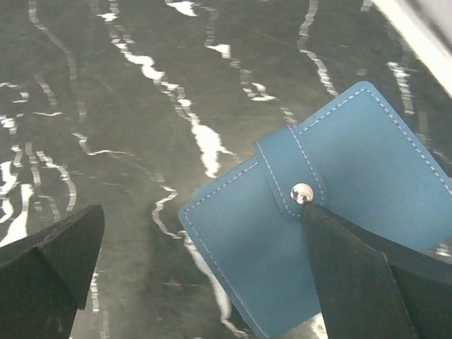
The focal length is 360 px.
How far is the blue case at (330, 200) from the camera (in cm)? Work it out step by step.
True span ≈ 10.6 cm
Edges: (212, 270), (423, 147)
Span in pixels = sqrt((423 - 212)^2 + (270 - 147)^2) = 244 px
Distance = focal length * true span / span in pixels = 360 * 10.6 / 244 = 15.6 cm
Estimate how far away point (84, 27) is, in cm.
21.1
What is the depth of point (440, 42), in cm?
17.2
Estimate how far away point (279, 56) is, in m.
0.186
